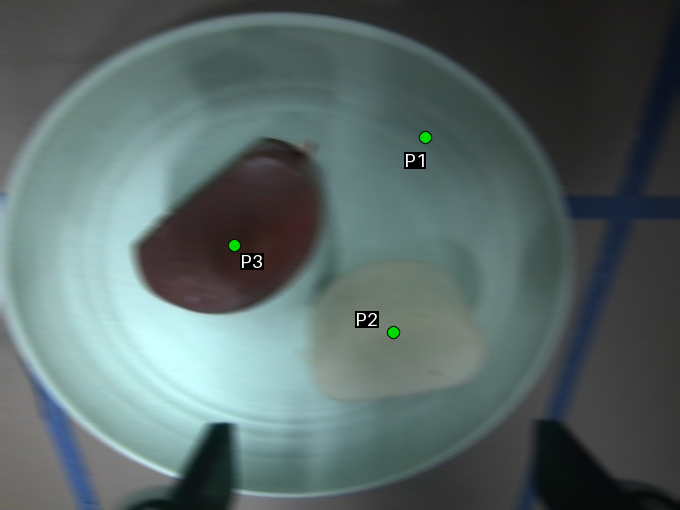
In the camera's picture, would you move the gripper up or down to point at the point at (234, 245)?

Up.

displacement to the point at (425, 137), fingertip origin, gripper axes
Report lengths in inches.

0.6 in right; 3.8 in up; 0.7 in forward.

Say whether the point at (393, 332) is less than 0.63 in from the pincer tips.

No.

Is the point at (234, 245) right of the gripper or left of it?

Left.

